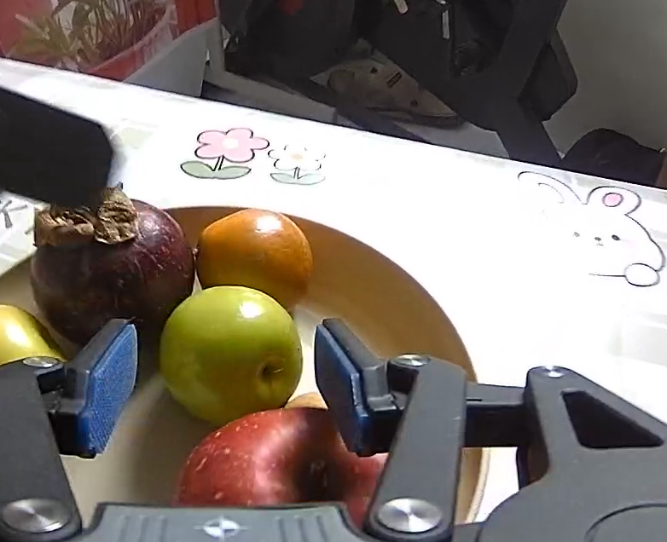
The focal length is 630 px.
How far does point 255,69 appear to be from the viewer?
1.245m

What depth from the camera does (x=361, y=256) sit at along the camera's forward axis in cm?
24.6

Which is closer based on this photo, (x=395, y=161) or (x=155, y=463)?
(x=155, y=463)

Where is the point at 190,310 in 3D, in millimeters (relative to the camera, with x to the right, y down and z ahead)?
(-44, 13, 197)

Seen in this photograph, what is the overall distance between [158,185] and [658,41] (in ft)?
3.314

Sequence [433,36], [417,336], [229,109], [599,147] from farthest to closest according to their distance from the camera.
[599,147]
[433,36]
[229,109]
[417,336]

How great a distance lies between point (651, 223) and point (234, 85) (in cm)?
107.5

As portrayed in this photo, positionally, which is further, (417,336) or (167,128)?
(167,128)

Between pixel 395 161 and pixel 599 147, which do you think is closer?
pixel 395 161

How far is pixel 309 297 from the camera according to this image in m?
0.252

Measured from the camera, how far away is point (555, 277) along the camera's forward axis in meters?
0.277

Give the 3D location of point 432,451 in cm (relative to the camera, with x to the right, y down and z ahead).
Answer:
(1.3, 2.3, 7.8)

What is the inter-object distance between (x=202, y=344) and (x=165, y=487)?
0.171 ft

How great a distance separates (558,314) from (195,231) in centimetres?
15.8

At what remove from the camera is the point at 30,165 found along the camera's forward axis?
0.099m

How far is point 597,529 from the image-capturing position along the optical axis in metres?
0.056

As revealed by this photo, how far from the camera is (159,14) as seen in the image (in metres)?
0.986

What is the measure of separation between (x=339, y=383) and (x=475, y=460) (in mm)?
82

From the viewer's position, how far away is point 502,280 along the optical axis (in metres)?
0.276

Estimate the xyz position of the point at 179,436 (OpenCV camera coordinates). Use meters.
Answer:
(-0.051, 0.059, 0.212)

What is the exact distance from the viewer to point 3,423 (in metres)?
0.073

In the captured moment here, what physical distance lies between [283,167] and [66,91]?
17.5 cm

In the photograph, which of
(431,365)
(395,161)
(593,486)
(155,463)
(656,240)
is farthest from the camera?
(395,161)
